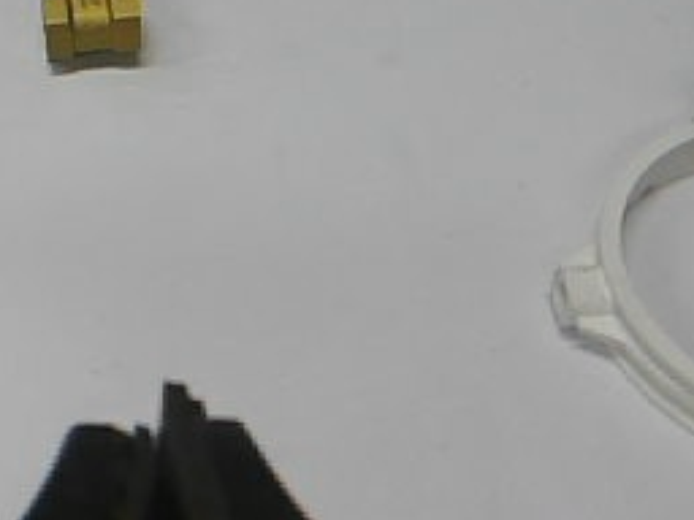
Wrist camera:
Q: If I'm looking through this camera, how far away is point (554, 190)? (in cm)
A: 44.8
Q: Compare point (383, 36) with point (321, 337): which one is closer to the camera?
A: point (321, 337)
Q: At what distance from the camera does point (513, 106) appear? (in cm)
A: 46.8
